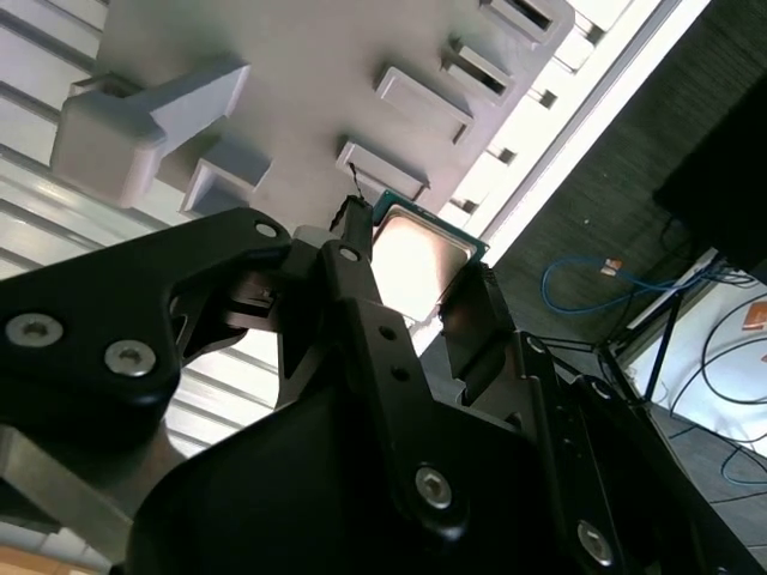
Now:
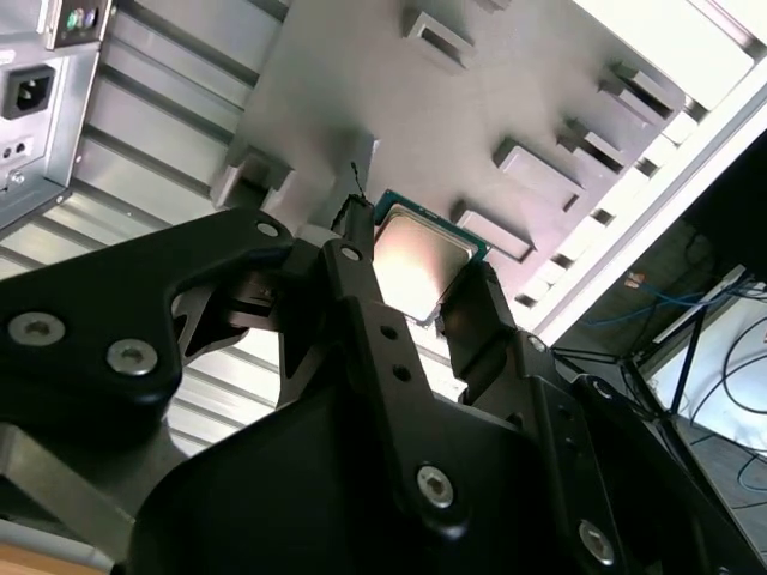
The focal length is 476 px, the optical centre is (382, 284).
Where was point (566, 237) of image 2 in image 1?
[465, 175]
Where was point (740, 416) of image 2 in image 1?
[719, 406]
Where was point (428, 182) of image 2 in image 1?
[308, 114]
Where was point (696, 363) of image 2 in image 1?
[673, 351]
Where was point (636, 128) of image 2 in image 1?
[526, 50]
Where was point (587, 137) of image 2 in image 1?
[464, 53]
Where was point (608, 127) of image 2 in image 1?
[494, 49]
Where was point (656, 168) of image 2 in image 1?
[555, 99]
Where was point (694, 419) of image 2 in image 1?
[673, 410]
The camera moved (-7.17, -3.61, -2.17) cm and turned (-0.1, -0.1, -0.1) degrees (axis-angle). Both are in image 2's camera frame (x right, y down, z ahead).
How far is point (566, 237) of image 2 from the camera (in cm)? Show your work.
Same point in image 1: (465, 175)
Lens distortion: small
Corrected for the turn = (465, 175) rotated by (0.1, 0.1, 0.1) degrees = (466, 174)
Shift in x = 466 − 566 = -100 px
Pixels from centre = 466 − 382 = 84 px
Depth = (focal length × move right − pixels from centre × move ahead) ÷ shift = (476 × (-7.17) − 84 × (-2.17)) ÷ (-100) = (-3412.92 − (-182.28)) ÷ (-100) = -3230.64 ÷ (-100) = 32.3 cm
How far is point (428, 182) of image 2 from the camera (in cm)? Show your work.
Same point in image 1: (308, 114)
Lens distortion: small
Corrected for the turn = (308, 114) rotated by (0.1, 0.1, 0.1) degrees = (309, 113)
Shift in x = 309 − 428 = -119 px
Pixels from centre = 309 − 382 = -73 px
Depth = (focal length × move right − pixels from centre × move ahead) ÷ shift = (476 × (-7.17) − (-73) × (-2.17)) ÷ (-119) = (-3412.92 − 158.41) ÷ (-119) = -3571.33 ÷ (-119) = 30.0 cm
